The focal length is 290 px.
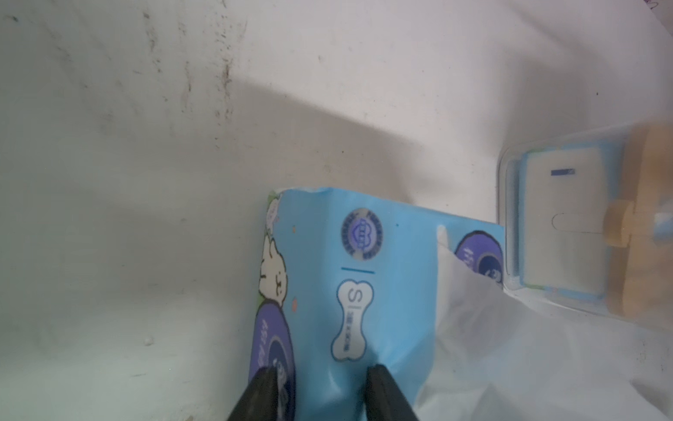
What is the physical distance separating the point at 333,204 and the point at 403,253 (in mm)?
30

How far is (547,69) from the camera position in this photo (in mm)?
272

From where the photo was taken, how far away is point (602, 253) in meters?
0.175

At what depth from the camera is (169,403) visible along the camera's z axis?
0.380ft

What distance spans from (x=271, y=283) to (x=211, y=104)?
76 millimetres

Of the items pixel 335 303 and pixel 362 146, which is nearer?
pixel 335 303

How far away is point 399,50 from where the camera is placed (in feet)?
0.585

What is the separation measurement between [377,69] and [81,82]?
0.138 meters

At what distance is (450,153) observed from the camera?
0.202 m

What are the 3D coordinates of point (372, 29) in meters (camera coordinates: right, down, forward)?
(0.020, -0.096, 0.168)

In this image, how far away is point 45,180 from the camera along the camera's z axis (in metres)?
0.096

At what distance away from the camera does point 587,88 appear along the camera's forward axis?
12.40 inches

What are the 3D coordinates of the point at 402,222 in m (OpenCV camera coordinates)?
(0.022, 0.004, 0.099)

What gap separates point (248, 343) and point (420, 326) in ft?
0.261

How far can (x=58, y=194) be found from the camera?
9.7cm

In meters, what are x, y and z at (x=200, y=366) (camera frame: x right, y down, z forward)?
(-0.059, 0.063, 0.122)

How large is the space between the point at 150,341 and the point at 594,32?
0.468m

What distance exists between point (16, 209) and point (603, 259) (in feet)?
0.903

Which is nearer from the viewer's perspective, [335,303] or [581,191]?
[335,303]

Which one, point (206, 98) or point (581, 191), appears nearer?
point (206, 98)

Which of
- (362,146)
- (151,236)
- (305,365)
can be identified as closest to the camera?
(305,365)

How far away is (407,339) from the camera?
9.6cm

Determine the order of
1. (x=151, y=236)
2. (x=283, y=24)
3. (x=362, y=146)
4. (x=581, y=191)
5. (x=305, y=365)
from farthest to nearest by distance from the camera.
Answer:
(x=581, y=191)
(x=362, y=146)
(x=283, y=24)
(x=151, y=236)
(x=305, y=365)
